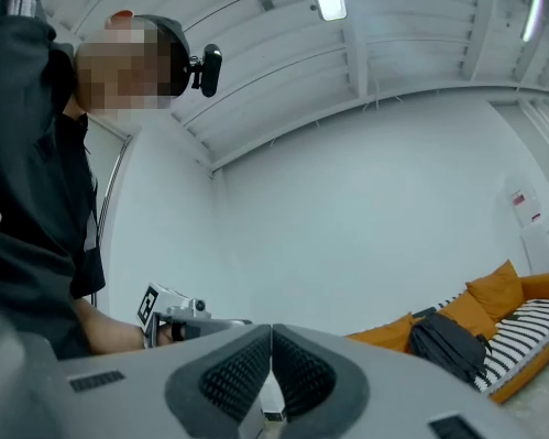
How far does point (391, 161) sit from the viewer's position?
53.30 inches

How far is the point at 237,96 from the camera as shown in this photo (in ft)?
4.770

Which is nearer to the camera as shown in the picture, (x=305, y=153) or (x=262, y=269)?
(x=262, y=269)

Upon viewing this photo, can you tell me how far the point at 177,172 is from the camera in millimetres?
1407

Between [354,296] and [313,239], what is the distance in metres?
0.562

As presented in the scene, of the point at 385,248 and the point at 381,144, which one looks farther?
the point at 381,144

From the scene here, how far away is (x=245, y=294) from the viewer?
1383 millimetres

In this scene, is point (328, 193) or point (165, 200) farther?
point (328, 193)

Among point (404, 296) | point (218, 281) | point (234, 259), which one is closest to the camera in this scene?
point (404, 296)

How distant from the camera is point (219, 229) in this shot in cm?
169.0

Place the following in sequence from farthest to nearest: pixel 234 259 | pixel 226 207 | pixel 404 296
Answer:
pixel 226 207
pixel 234 259
pixel 404 296

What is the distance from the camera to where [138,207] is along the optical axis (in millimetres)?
892

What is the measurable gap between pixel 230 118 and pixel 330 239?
1591 mm

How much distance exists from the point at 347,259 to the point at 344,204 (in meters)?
0.470

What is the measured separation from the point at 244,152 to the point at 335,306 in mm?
1828

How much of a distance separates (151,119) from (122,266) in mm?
1263

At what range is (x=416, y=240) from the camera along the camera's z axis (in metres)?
1.065

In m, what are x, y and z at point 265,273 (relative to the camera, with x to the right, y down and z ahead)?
(-0.076, 0.471, 1.395)

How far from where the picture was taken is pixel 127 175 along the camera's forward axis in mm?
880

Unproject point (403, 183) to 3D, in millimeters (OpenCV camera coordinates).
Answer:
(1112, -345, 1250)

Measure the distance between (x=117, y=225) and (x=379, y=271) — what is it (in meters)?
1.745

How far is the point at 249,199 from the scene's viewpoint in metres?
1.754

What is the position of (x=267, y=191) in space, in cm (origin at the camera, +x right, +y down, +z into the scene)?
(-6.6, -28.3, 170.2)
